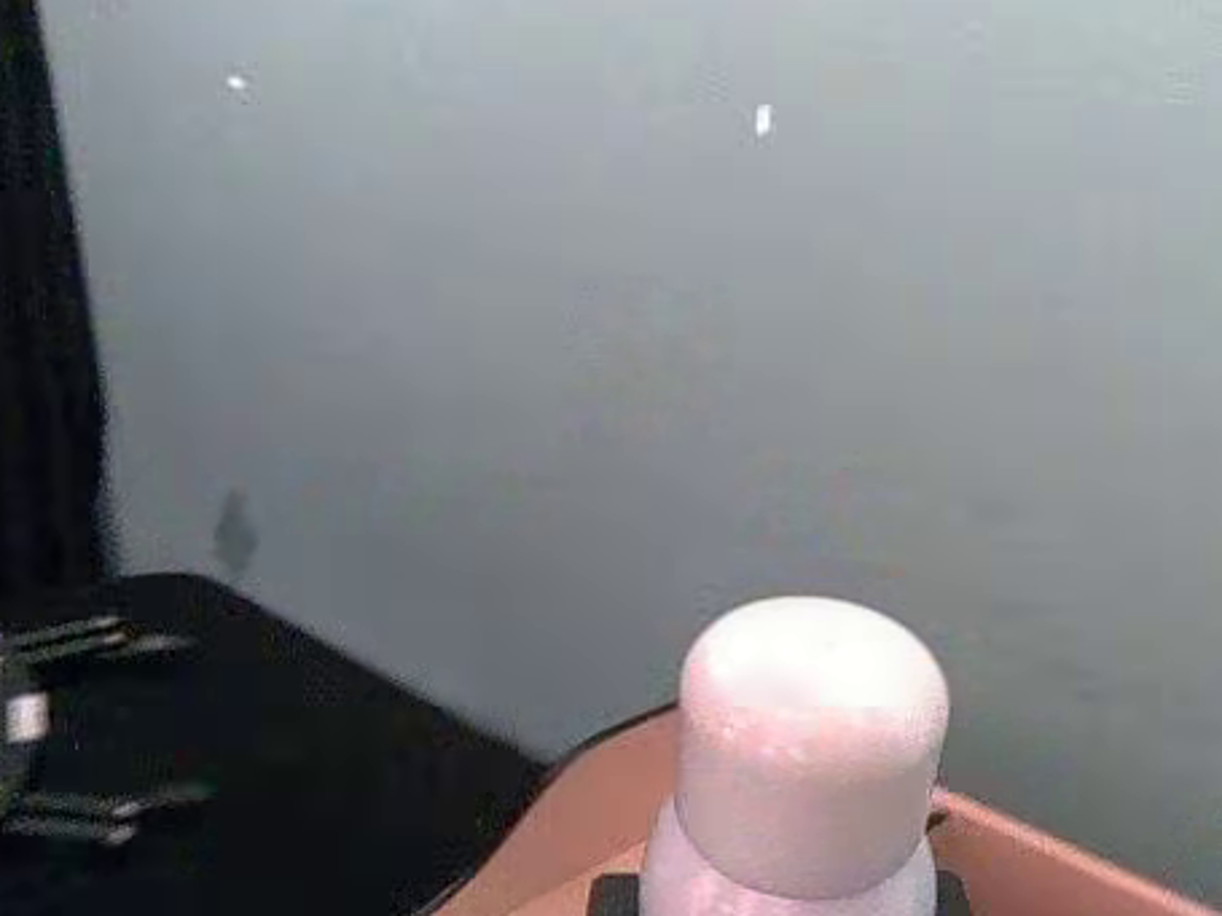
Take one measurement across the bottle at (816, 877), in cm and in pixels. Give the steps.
Physical span ≈ 3.8 cm
Opposite edges: (644, 866), (933, 885)
Span in the image = √((933 - 644)² + (885 - 866)²) = 290 px
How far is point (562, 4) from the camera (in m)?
0.510
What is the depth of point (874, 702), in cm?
11.8
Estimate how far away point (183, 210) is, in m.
0.767
